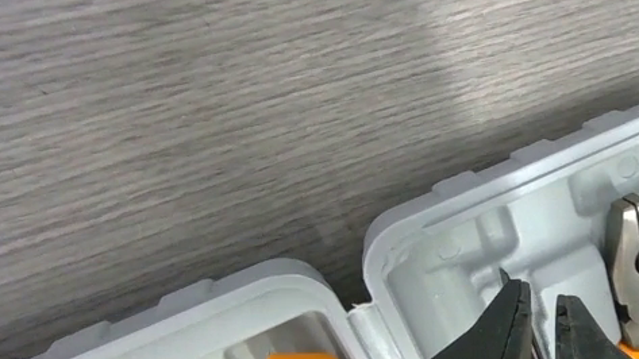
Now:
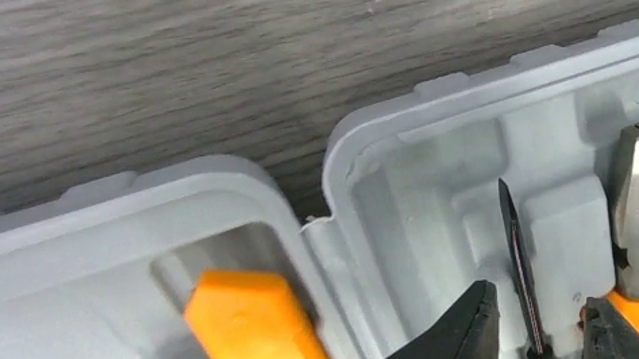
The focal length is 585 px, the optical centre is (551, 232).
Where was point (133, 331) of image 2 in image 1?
out of view
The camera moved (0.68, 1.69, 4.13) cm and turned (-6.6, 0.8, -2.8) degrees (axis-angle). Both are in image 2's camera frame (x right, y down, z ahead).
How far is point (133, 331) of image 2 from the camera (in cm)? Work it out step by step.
Match in image 1: out of view, so can't triangulate
Depth by eye ≈ 14.1 cm
